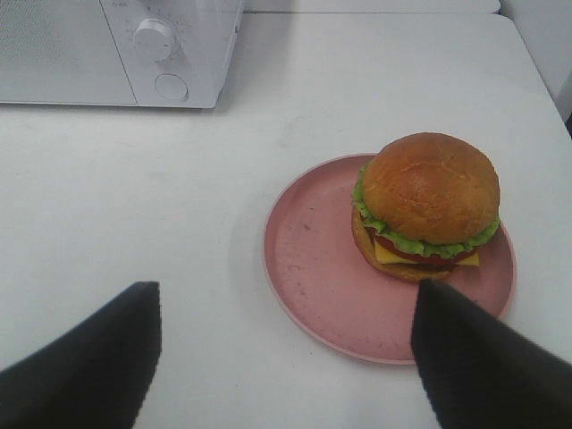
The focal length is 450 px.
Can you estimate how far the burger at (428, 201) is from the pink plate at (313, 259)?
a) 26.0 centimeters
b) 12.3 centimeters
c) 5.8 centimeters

b

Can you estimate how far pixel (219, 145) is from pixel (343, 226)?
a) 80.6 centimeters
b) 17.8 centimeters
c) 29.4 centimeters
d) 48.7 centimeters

b

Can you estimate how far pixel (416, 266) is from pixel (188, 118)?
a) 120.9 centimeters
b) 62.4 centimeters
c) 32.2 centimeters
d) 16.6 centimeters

c

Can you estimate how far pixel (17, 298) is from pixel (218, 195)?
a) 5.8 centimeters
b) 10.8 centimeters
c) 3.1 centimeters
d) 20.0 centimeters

d

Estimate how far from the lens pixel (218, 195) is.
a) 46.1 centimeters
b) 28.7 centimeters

a

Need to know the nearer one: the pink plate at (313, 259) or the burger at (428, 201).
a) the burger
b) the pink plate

a

